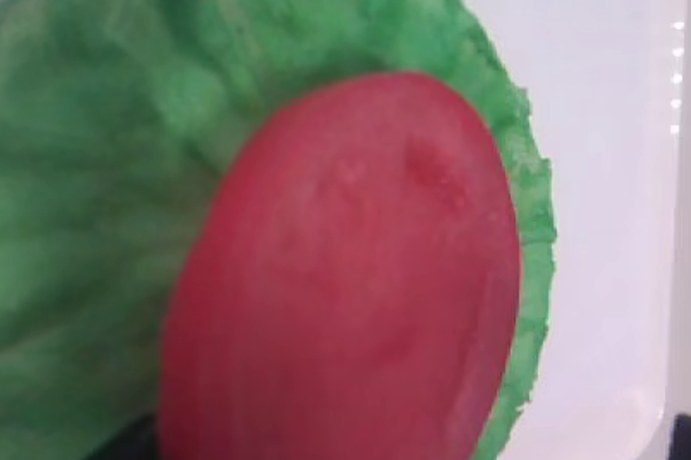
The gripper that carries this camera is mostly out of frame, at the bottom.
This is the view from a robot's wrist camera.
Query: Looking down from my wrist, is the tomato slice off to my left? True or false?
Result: true
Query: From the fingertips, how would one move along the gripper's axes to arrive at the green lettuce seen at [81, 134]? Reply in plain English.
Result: The fingertips need to go 5 cm left, 4 cm up and 2 cm forward.
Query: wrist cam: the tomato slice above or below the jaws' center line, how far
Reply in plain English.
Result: Moving 2 cm up aligns it.
